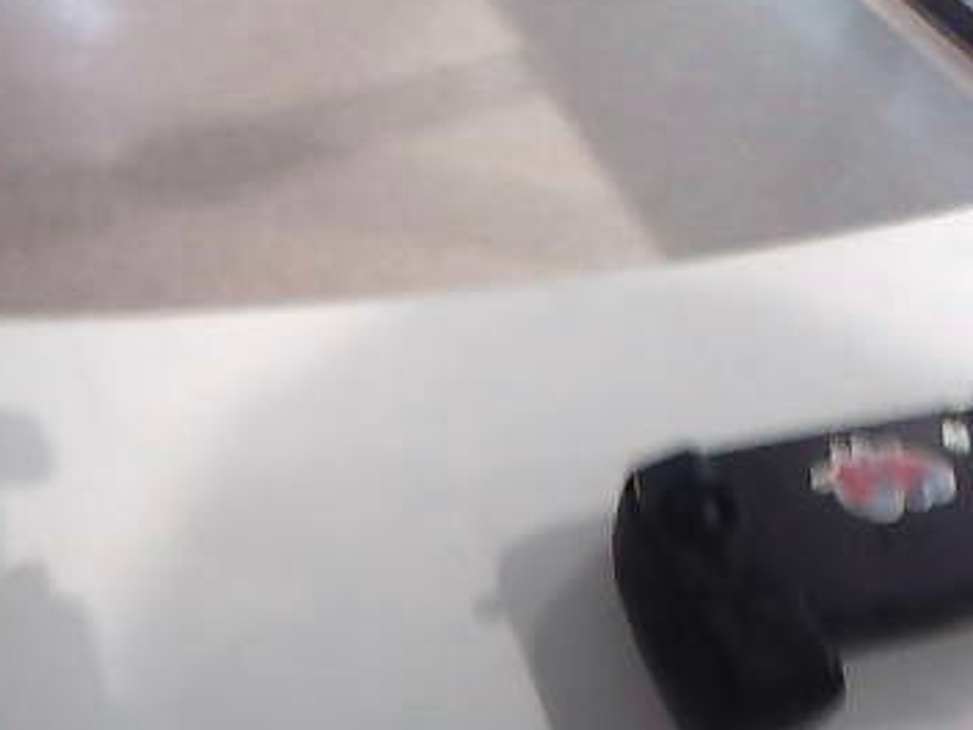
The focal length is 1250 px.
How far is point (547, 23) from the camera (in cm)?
212.2
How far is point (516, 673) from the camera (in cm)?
42.8
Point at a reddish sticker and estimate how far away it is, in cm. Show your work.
Pixel: (880, 477)
Endpoints: (811, 475), (954, 486)
Span in pixels = sqrt((954 - 811)**2 + (486 - 475)**2) = 143 px
Real span ~ 5.1 cm
Depth = focal length * real span / span in pixels = 1250 * 5.1 / 143 = 44.6 cm
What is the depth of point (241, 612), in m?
0.443
